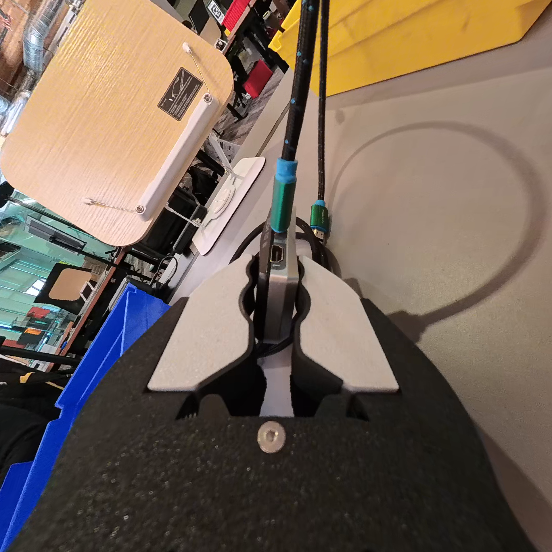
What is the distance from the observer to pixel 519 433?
0.313 feet

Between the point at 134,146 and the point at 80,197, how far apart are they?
0.113 metres

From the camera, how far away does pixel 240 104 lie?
4374 mm

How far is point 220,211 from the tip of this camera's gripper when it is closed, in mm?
374

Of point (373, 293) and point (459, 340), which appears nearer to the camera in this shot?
point (459, 340)

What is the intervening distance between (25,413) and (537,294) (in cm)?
132.8

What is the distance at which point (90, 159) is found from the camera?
0.353m

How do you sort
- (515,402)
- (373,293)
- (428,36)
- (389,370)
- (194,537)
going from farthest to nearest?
(428,36), (373,293), (515,402), (389,370), (194,537)

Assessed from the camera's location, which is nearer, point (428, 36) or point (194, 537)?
point (194, 537)

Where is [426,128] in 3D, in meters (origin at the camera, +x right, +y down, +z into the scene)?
(0.129, -0.126, 0.198)

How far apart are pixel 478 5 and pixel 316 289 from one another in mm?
242

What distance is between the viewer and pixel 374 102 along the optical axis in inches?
10.51

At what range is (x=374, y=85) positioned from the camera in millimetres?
283

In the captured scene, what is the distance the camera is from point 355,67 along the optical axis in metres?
0.273

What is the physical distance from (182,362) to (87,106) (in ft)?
1.537

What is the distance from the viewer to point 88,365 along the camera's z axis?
0.341 m

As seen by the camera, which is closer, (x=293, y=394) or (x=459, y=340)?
(x=459, y=340)

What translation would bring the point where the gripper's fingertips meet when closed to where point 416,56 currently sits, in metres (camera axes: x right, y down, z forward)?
(0.135, -0.199, 0.078)

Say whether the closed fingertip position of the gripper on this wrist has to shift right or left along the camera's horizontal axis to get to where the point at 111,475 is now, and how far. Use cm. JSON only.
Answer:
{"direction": "left", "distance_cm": 2.9}

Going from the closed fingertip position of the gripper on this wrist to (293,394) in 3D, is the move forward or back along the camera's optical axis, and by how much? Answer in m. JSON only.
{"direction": "forward", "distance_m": 0.036}

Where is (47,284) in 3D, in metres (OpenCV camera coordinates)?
(-2.068, 0.077, 2.099)

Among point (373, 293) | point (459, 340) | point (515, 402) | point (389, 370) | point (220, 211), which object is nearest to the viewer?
point (389, 370)

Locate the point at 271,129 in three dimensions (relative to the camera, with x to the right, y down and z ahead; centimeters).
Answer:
(-0.9, -31.2, 49.3)

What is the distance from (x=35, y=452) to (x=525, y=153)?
1.296 metres

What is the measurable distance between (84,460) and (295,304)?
82 millimetres

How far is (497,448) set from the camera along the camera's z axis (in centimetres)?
9.8

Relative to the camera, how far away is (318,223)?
22.1 cm
